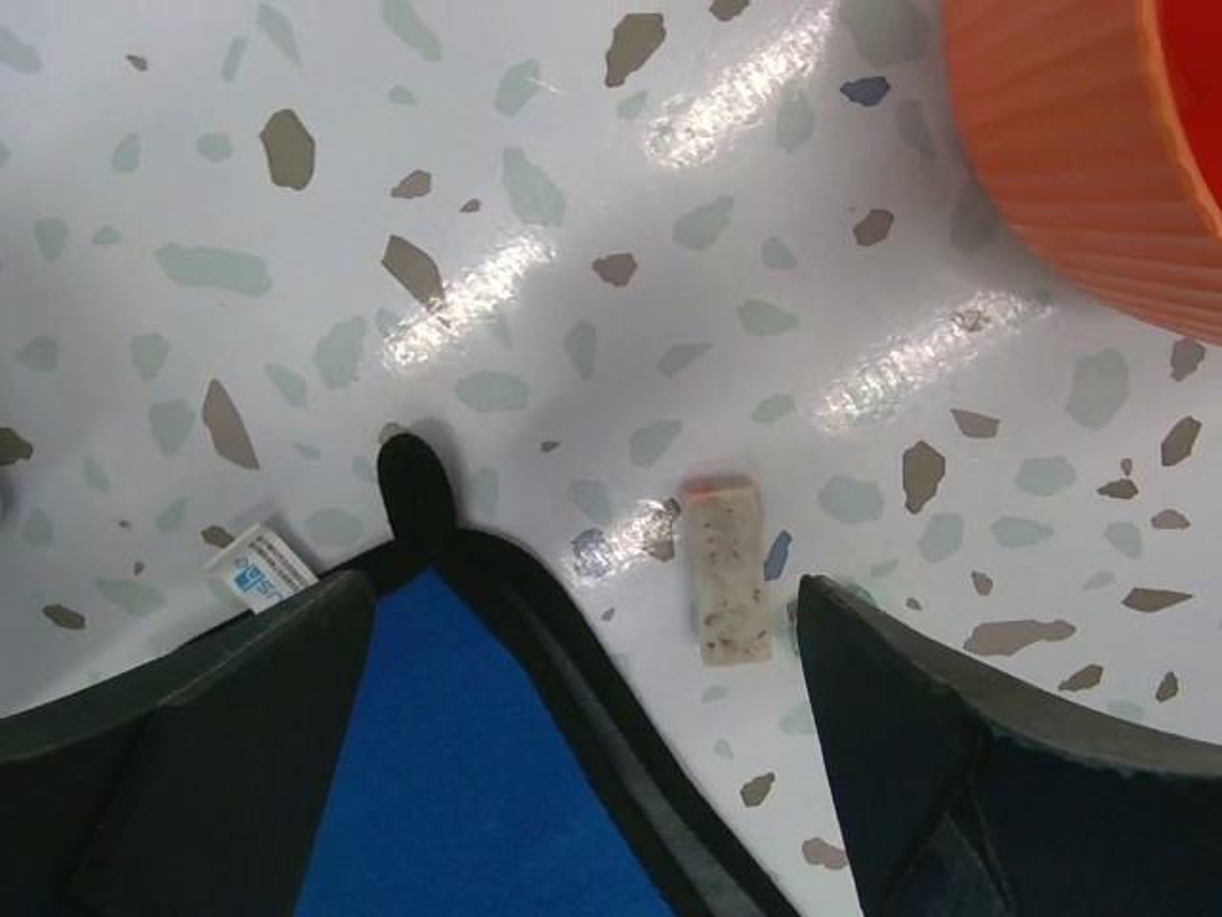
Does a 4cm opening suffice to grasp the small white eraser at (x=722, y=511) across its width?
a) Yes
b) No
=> a) Yes
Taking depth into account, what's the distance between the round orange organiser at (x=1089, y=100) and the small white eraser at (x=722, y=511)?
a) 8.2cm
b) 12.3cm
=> b) 12.3cm
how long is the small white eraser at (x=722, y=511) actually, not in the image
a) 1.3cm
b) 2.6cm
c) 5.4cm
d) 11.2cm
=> c) 5.4cm
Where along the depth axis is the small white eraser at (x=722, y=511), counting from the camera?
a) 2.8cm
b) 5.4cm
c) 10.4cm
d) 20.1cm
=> d) 20.1cm
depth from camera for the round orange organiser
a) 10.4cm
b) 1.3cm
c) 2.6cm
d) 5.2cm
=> a) 10.4cm
